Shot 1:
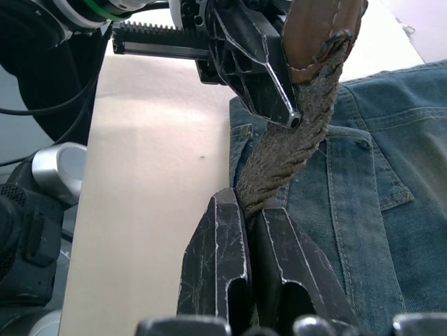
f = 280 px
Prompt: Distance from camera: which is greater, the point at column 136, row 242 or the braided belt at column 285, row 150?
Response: The point at column 136, row 242.

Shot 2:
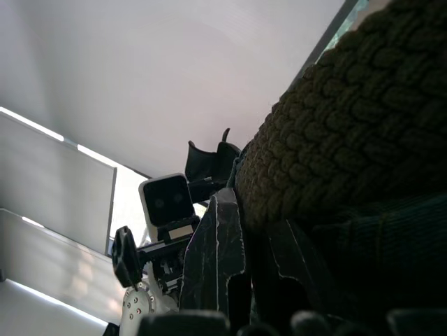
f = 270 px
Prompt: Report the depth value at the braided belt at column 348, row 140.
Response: 0.063 meters.

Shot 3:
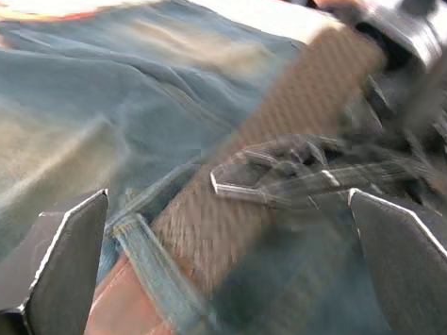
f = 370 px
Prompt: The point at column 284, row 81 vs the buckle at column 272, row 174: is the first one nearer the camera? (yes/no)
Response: No.

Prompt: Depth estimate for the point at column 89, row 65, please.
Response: 0.305 meters.

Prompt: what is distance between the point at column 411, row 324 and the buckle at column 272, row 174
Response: 0.064 meters.

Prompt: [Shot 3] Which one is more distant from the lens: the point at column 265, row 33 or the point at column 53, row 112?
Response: The point at column 265, row 33.

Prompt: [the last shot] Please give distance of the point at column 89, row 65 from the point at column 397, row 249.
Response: 0.287 meters.

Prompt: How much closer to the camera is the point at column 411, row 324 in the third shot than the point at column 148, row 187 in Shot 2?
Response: 0.167 meters.

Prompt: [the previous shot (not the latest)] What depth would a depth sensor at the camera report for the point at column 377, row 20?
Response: 0.064 meters.

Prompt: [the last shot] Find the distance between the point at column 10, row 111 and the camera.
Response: 0.247 meters.

